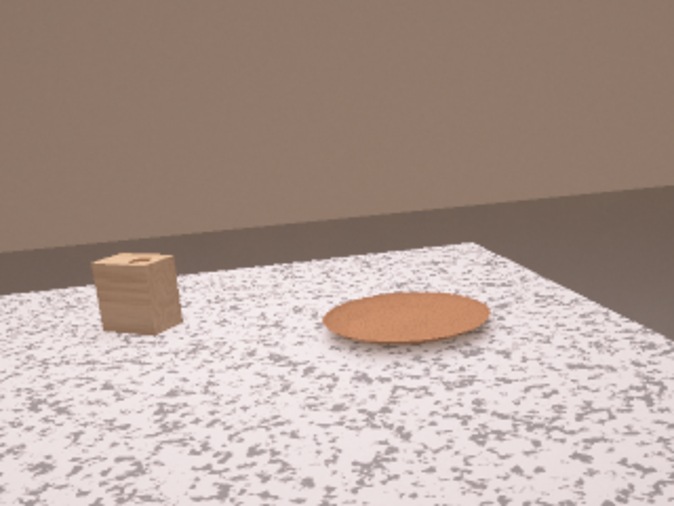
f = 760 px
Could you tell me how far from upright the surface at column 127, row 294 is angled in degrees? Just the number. 0
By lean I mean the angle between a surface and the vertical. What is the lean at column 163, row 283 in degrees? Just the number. 0
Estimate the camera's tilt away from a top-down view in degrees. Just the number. 78
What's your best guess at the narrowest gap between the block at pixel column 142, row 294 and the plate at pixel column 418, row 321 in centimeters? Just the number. 16.6
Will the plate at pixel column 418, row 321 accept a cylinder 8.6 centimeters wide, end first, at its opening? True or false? True
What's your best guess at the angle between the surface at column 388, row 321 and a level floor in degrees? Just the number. 1
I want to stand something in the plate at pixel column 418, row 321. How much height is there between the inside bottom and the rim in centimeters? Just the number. 1.2
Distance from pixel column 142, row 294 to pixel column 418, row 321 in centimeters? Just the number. 28.5
